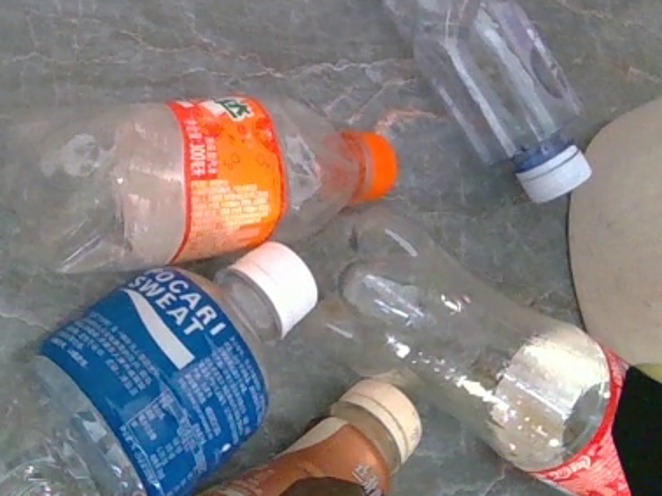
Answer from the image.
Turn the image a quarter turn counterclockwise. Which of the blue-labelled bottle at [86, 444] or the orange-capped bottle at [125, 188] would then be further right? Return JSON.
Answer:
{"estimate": "the blue-labelled bottle"}
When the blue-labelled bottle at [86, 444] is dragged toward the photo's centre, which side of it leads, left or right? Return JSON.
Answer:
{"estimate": "right"}
